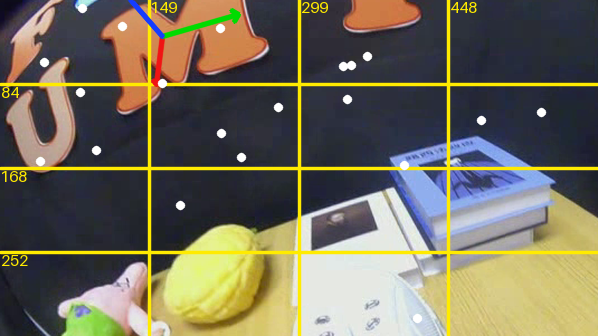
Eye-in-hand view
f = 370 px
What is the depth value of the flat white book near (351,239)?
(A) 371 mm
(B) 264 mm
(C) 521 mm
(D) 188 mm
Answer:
(C)
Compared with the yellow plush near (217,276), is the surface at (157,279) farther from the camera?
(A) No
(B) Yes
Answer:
(B)
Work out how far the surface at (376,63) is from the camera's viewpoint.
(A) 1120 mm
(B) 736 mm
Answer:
(B)
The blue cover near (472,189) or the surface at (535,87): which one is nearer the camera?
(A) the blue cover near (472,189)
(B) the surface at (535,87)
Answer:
(A)
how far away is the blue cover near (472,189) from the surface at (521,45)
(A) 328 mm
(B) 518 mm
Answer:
(B)
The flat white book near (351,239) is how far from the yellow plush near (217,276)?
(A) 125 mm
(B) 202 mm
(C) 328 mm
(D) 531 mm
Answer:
(B)
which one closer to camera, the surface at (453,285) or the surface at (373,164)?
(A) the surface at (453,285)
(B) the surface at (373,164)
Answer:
(A)
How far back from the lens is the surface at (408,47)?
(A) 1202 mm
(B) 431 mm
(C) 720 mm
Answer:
(C)
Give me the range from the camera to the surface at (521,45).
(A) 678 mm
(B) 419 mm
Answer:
(A)
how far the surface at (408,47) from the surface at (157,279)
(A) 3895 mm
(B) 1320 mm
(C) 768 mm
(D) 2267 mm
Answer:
(C)
